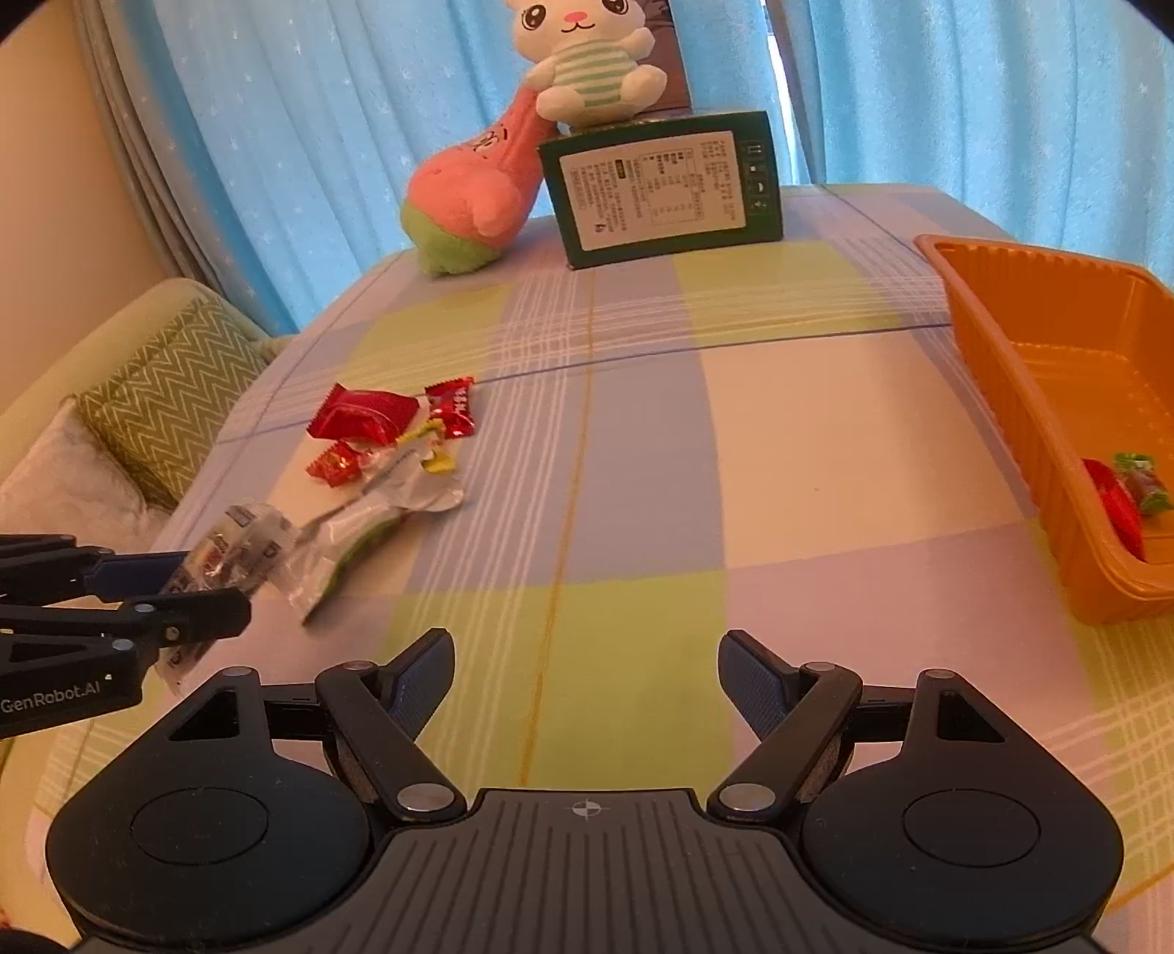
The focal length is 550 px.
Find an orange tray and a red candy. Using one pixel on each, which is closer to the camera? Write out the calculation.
Orange tray: at (1049, 385), depth ≈ 24.4 cm
Red candy: at (348, 415), depth ≈ 33.2 cm
Depths: 24.4 < 33.2
Answer: orange tray
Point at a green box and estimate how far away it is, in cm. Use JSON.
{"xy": [658, 183], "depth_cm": 42.0}
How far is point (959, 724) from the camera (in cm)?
7.0
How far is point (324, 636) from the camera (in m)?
0.244
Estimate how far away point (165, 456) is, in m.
0.879
